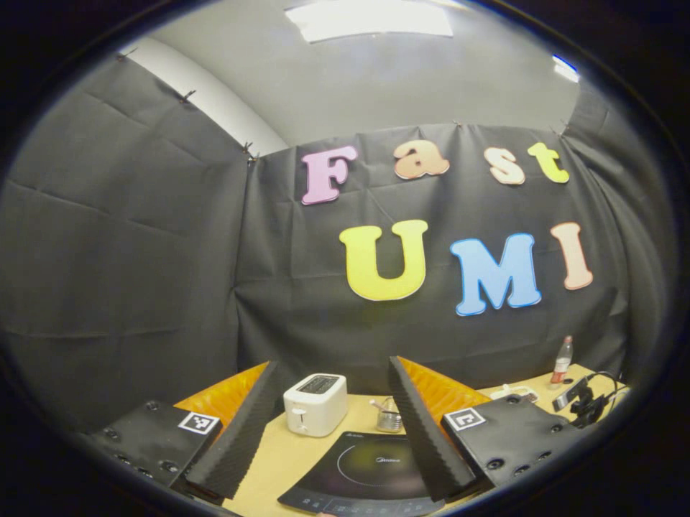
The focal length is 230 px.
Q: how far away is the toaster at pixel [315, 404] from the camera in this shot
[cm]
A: Around 46.7cm.
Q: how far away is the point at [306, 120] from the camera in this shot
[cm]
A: Around 201.8cm.
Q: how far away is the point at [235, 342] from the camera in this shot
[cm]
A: Around 85.6cm.
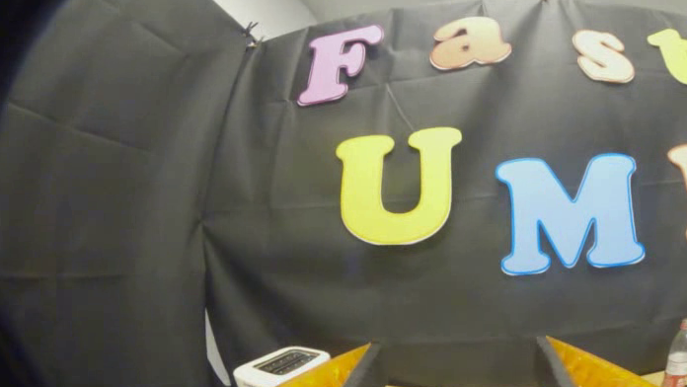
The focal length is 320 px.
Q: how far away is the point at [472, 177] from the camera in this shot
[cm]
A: Around 73.5cm.
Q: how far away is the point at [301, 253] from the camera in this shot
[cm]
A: Around 89.5cm.
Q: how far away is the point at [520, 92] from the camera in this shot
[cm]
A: Around 72.7cm.
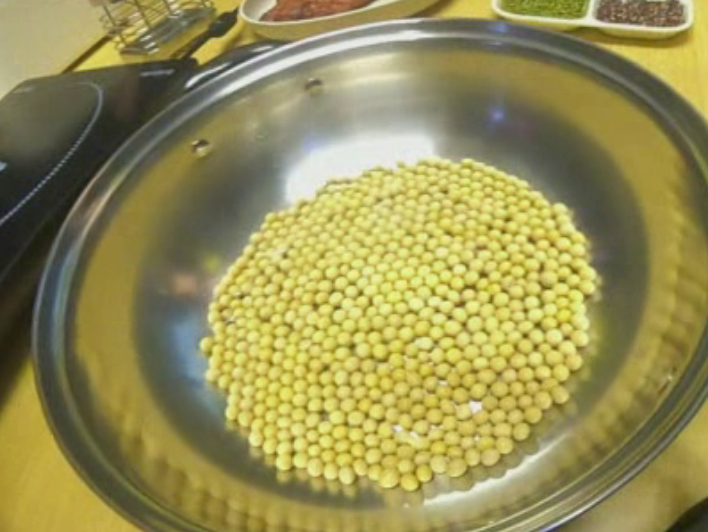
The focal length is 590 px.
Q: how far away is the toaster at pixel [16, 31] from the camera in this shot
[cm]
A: Around 51.6cm.
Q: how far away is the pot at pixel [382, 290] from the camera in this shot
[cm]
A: Around 23.5cm.
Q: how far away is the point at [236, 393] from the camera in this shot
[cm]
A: Around 22.2cm.
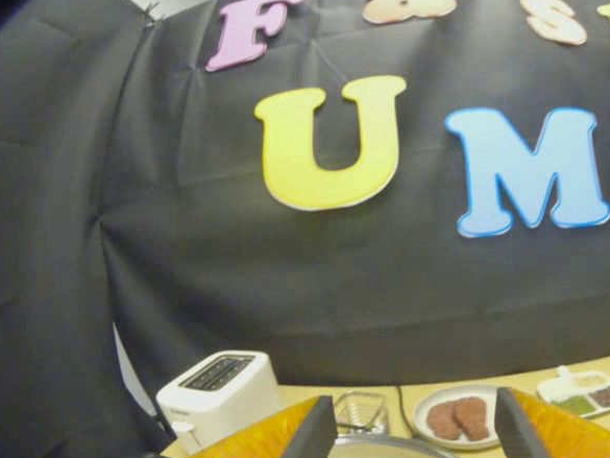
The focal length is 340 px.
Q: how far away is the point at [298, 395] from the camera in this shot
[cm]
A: Around 68.3cm.
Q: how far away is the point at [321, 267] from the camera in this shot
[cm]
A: Around 71.2cm.
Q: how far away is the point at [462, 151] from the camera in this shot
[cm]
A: Around 63.1cm.
